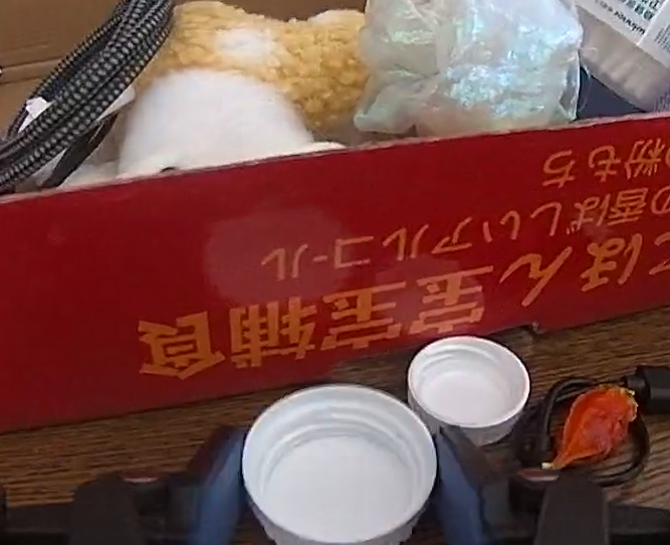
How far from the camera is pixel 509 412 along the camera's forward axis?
17.3 centimetres

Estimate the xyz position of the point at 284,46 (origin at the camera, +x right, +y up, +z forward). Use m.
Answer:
(-0.016, 0.069, 0.224)

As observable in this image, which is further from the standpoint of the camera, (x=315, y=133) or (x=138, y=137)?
(x=315, y=133)

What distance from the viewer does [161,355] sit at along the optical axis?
170 millimetres

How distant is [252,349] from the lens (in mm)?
176

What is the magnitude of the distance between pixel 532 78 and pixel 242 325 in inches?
4.03

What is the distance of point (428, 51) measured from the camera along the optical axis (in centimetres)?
18.9

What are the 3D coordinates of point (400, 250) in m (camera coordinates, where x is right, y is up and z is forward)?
(0.014, 0.005, 0.166)

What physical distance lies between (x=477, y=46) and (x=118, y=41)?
0.325 feet

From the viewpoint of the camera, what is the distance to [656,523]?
0.316 ft

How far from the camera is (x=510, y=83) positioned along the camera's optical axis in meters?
0.192

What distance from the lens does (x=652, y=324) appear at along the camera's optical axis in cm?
20.8

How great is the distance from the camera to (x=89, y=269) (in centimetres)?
14.8

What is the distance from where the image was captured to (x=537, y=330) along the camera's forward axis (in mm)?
202

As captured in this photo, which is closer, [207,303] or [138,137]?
[207,303]

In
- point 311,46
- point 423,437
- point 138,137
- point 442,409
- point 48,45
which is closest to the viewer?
point 423,437

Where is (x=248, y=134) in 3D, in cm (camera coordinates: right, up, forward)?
(-2.2, 3.6, 19.2)

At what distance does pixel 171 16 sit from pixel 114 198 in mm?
99

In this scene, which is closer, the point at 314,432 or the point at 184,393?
the point at 314,432

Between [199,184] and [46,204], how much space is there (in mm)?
30

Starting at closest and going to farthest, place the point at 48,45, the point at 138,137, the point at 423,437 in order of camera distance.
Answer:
the point at 423,437 < the point at 138,137 < the point at 48,45

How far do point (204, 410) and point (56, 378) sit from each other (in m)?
0.038

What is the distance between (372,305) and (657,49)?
159 mm
